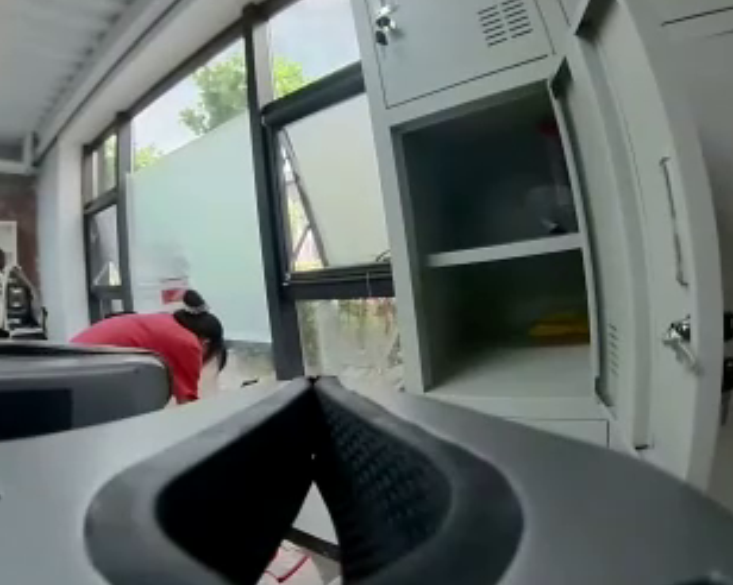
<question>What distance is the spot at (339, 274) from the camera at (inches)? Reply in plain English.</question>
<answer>Measured from the camera, the spot at (339, 274) is 57.2 in away.</answer>
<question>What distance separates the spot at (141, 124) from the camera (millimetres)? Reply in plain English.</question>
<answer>The estimated depth of the spot at (141, 124) from the camera is 2199 mm.</answer>
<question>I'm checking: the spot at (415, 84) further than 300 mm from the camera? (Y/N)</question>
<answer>Y</answer>
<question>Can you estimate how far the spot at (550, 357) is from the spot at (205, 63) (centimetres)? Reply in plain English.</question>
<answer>The distance separating the spot at (205, 63) and the spot at (550, 357) is roughly 227.7 cm.</answer>
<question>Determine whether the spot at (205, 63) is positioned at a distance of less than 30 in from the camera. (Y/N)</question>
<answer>N</answer>
